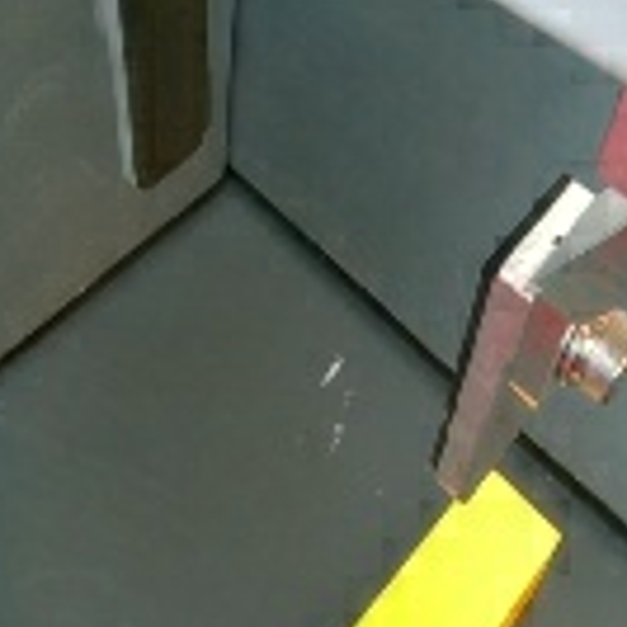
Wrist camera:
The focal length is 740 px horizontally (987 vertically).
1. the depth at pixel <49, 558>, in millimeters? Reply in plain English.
Somewhere near 309 mm.
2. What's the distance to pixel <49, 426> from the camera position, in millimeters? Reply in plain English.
Looks like 347 mm.
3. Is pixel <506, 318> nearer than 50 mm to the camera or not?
No
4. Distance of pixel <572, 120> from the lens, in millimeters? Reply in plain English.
Pixel <572, 120> sits about 334 mm away.
